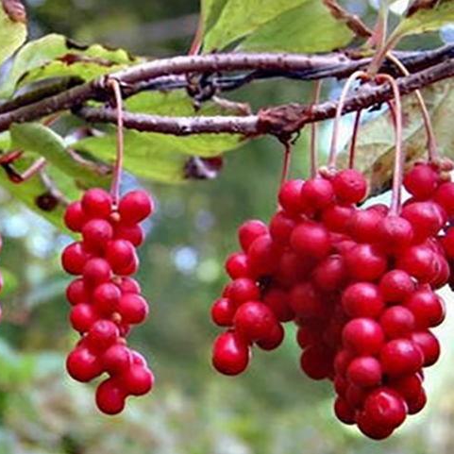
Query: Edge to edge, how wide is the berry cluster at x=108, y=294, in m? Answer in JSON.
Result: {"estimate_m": 0.014}
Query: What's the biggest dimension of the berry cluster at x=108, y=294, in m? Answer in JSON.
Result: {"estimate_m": 0.041}
